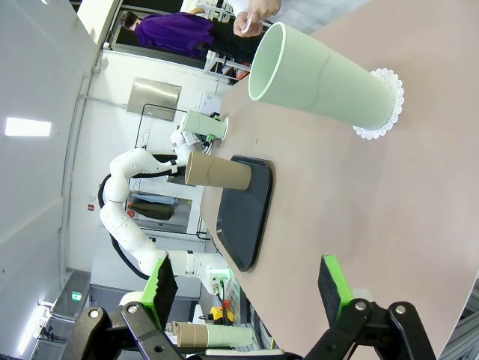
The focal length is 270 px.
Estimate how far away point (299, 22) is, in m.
0.729
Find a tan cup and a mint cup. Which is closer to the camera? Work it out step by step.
Tan cup: at (206, 170), depth ≈ 64.1 cm
Mint cup: at (298, 74), depth ≈ 22.9 cm
Compare the depths: 22.9 < 64.1
Closer to the camera: mint cup
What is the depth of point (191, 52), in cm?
244.7
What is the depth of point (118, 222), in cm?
97.6
